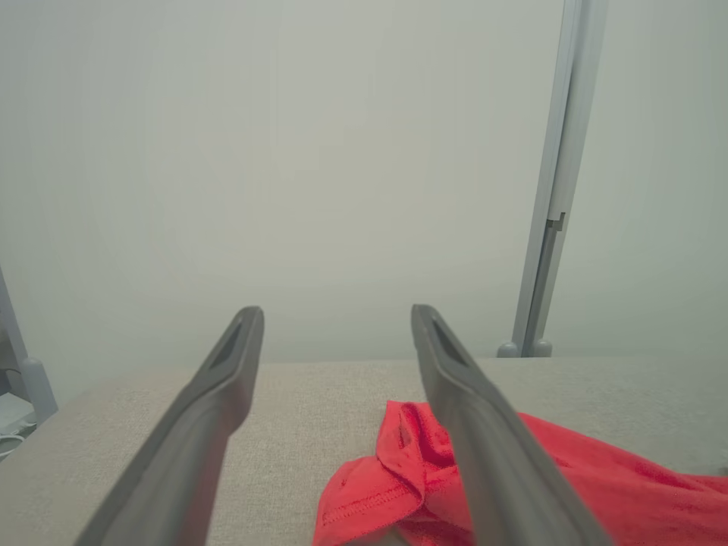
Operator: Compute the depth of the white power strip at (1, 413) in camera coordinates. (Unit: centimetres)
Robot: Its depth is about 84.7 cm.
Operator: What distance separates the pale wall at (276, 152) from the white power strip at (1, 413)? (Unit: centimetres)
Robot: approx 97.9 cm
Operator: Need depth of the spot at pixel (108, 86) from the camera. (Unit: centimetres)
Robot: 55.9 cm from the camera.
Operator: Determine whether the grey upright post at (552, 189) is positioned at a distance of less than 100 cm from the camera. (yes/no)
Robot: yes
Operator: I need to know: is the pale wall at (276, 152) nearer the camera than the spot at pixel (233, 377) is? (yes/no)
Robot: no
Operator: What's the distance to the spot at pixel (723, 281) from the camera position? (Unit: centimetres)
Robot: 76.9 cm from the camera.
